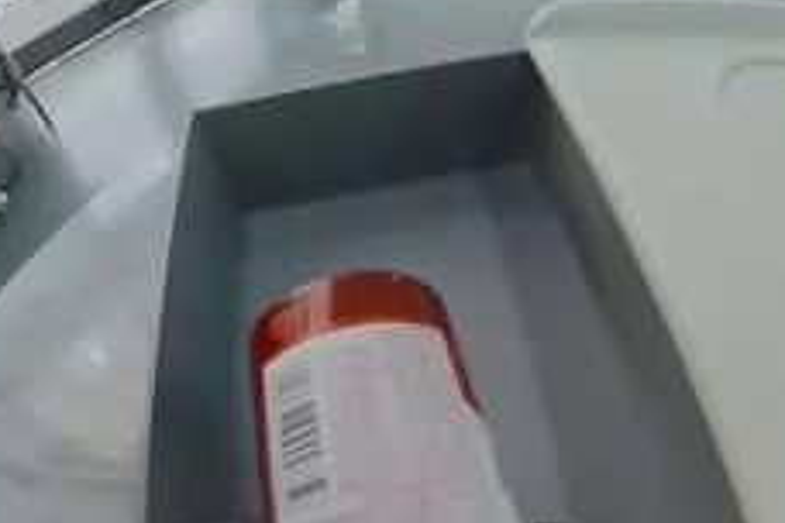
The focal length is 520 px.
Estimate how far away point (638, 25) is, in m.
0.17
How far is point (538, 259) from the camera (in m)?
0.20
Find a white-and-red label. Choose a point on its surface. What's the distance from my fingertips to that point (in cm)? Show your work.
Where the fingertips would meet: at (371, 519), depth ≈ 10.7 cm
White-and-red label: at (380, 455), depth ≈ 7.6 cm
Forward = object depth - fingertip depth = 7.6 - 10.7 = -3.1 cm
Right of the fingertips ≈ 0.3 cm
Down from the fingertips ≈ -2.6 cm
Total distance = sqrt(forward^2 + right^2 + down^2) = sqrt((-3.1)^2 + 0.3^2 + (-2.6)^2) = 4.1 cm
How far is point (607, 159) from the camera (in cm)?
14.0
